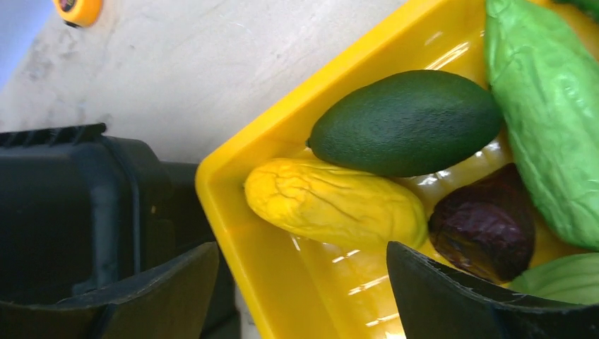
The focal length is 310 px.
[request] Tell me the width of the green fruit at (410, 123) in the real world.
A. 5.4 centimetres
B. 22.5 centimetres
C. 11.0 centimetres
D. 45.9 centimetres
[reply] A
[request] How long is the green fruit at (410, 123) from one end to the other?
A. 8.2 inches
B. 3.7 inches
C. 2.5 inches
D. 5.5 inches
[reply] B
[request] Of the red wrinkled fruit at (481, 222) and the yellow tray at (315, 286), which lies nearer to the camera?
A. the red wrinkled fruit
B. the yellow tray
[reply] A
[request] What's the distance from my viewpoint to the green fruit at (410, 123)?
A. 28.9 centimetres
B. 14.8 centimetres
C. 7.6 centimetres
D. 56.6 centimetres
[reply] B
